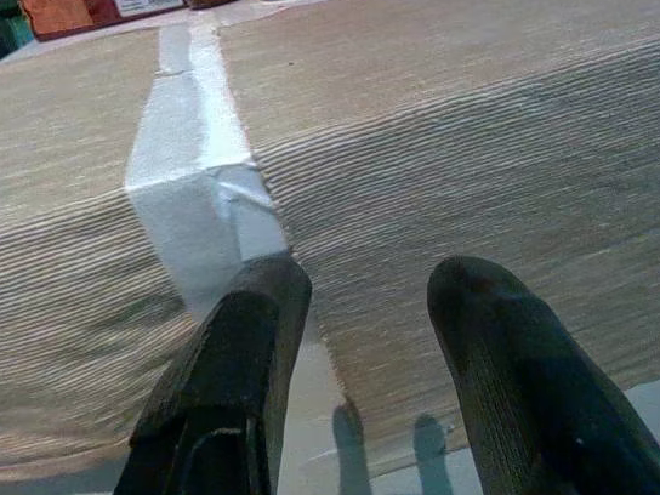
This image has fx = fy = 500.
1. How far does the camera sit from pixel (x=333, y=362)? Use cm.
About 20.0 cm
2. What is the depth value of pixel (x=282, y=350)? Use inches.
About 3.0 in
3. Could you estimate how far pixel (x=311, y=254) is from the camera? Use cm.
About 15.8 cm
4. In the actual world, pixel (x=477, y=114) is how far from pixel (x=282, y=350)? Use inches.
About 4.0 in
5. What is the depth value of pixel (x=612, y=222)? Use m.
About 0.186 m
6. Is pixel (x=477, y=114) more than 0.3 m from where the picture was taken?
No
